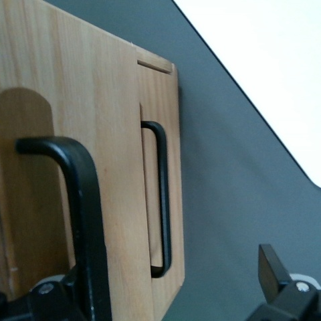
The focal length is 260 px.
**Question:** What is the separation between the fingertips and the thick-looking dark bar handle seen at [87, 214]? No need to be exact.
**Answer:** I estimate 6 centimeters.

